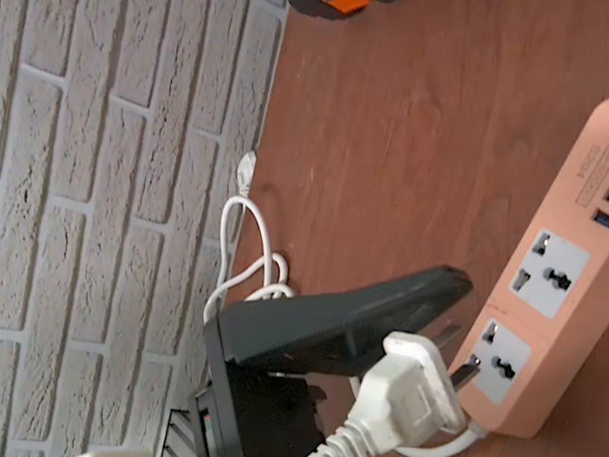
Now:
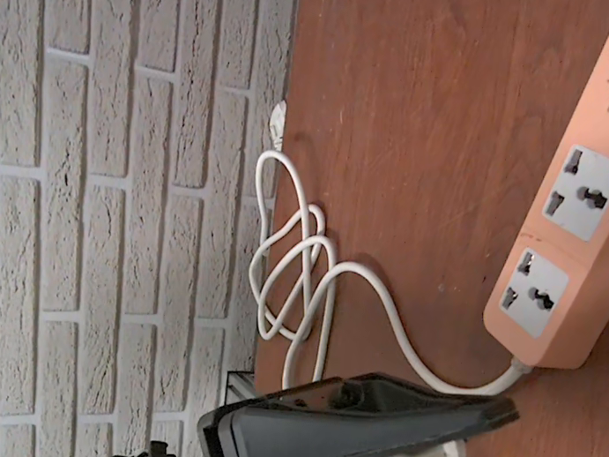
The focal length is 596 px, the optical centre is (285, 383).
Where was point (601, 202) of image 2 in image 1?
[565, 284]
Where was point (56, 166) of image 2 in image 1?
[17, 181]
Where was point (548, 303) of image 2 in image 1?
[510, 372]
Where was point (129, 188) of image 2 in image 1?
[90, 213]
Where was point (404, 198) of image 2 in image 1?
[371, 258]
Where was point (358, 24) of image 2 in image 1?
[336, 90]
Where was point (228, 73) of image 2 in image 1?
[202, 117]
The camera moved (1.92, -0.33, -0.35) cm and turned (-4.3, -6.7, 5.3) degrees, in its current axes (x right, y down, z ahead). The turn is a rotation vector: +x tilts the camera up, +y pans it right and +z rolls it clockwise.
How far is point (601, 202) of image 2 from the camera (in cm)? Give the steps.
In image 1: (565, 284)
Lens distortion: small, but non-square pixels can throw off triangulation
Depth by eye ≈ 27.4 cm
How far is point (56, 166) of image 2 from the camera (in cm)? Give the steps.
In image 1: (17, 181)
Lens distortion: small, but non-square pixels can throw off triangulation
Depth by eye ≈ 62.8 cm
